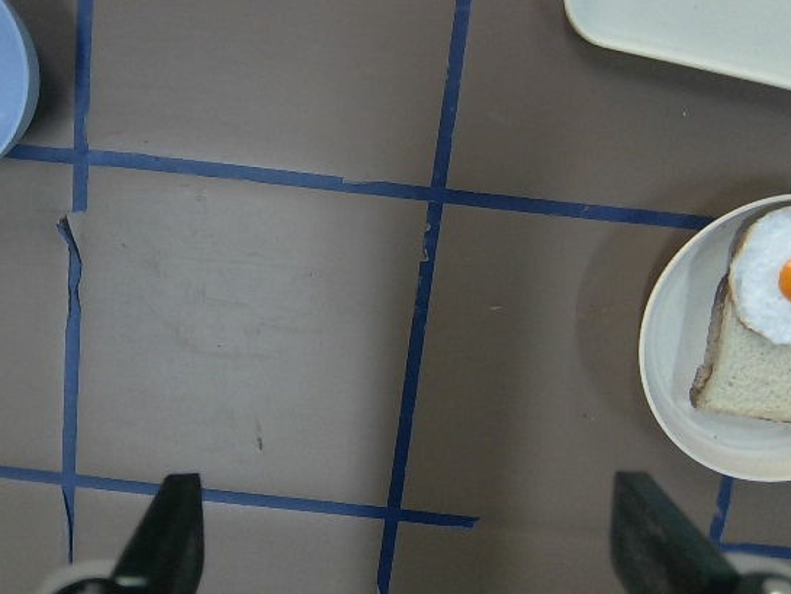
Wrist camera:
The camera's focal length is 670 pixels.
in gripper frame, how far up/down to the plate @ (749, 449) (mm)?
118 mm down

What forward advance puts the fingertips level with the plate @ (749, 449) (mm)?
303 mm

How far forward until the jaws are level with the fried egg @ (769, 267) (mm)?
274 mm

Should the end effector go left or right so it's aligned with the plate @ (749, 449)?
right

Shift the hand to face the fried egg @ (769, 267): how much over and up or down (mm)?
259 mm to the right and 16 mm up

